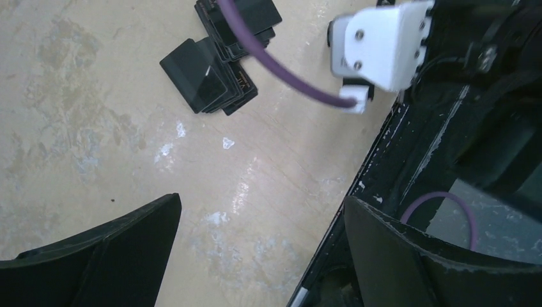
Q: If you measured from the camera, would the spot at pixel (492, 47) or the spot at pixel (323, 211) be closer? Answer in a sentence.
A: From the camera's viewpoint, the closer of the spot at pixel (492, 47) and the spot at pixel (323, 211) is the spot at pixel (492, 47).
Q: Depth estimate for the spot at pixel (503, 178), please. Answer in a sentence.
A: The range from the camera to the spot at pixel (503, 178) is 0.149 m.
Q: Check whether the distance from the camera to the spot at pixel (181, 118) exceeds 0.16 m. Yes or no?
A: Yes
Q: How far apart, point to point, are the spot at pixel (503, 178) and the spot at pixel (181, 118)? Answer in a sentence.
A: Measured point to point, the spot at pixel (503, 178) and the spot at pixel (181, 118) are 0.357 m apart.
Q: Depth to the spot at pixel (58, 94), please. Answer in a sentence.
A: From where the picture was taken, the spot at pixel (58, 94) is about 0.398 m away.
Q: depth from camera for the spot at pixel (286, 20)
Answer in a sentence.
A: The photo places the spot at pixel (286, 20) at a depth of 0.366 m.
